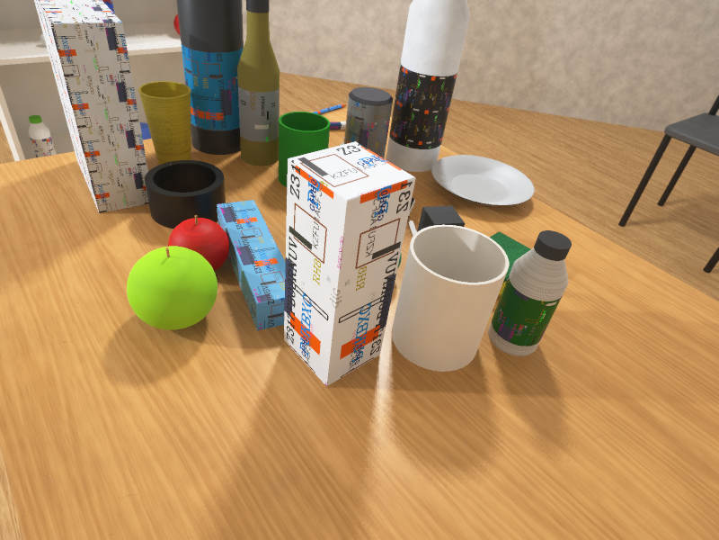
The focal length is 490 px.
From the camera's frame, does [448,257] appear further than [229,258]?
No

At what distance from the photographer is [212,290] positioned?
0.47m

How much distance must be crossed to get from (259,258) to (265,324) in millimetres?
75

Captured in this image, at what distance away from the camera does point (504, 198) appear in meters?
0.77

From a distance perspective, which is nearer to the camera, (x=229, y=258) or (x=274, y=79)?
(x=229, y=258)

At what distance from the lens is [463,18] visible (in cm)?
67.9

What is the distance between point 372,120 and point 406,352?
379 millimetres

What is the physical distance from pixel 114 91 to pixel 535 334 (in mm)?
526

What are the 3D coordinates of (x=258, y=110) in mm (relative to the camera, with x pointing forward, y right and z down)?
(713, -147, -232)

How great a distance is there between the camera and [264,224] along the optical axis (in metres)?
0.58

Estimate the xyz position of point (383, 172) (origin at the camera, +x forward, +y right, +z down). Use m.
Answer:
(0.366, 0.018, -0.073)

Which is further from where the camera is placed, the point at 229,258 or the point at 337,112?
the point at 337,112

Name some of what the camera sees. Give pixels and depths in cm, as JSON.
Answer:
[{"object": "bottle", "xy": [531, 295], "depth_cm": 46.1}, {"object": "can", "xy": [368, 118], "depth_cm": 71.3}, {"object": "mug", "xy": [444, 305], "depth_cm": 42.9}, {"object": "plate", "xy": [483, 180], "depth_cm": 80.6}]

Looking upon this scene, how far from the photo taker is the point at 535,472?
1.332 ft

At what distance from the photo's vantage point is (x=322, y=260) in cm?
38.0

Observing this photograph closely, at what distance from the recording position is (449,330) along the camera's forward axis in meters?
0.45

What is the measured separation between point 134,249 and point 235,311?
0.16 meters

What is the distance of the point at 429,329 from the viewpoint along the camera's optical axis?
0.45 meters
